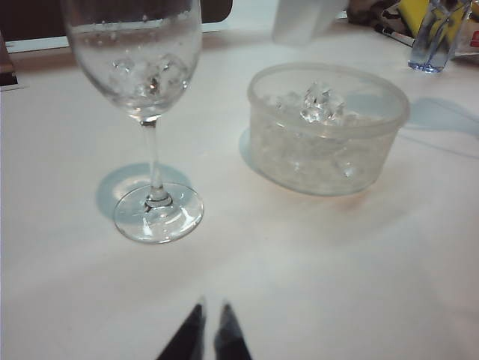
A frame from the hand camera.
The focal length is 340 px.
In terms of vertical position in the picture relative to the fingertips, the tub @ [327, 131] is further up.
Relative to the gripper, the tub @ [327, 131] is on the right.
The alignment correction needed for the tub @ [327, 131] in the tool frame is 75 mm right and 21 mm down.
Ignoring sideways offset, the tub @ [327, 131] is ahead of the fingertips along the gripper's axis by 201 mm.
